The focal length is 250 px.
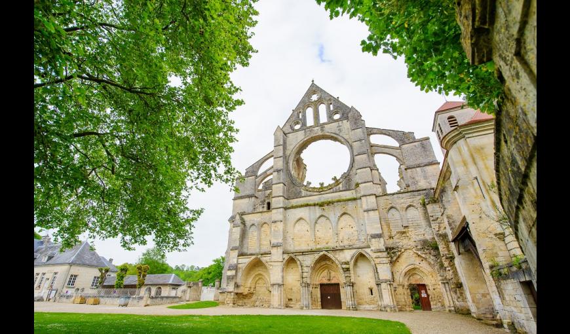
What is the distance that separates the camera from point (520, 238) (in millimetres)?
3830

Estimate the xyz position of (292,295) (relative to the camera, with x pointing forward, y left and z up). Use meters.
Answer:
(17.97, -0.55, -9.34)

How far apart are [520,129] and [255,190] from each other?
22.4 meters

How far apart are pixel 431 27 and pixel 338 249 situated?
617 inches

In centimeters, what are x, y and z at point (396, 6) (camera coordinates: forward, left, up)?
(419, -190, 272)

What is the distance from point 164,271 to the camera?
4925 centimetres

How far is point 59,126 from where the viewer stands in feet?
18.1

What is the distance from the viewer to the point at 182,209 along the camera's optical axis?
31.0ft

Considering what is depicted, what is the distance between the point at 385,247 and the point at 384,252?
1.66 feet

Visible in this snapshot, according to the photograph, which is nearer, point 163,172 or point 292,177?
point 163,172

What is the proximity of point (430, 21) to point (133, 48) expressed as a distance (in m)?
6.64

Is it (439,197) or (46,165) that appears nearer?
(46,165)

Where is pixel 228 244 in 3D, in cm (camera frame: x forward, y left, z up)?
(2206, 507, -695)

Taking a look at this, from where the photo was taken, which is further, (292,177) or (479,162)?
(292,177)

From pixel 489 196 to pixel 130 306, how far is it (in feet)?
84.3

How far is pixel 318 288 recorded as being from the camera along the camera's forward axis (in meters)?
17.9

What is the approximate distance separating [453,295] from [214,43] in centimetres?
1710

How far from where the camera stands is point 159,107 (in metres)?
7.51

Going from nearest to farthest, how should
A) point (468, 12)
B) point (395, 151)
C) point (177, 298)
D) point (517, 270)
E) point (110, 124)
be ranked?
point (468, 12)
point (517, 270)
point (110, 124)
point (395, 151)
point (177, 298)

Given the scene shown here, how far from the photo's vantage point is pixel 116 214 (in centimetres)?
886

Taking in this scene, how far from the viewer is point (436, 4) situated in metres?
4.30

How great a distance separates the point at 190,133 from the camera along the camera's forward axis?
28.8ft

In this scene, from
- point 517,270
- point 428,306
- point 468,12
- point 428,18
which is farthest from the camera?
point 428,306
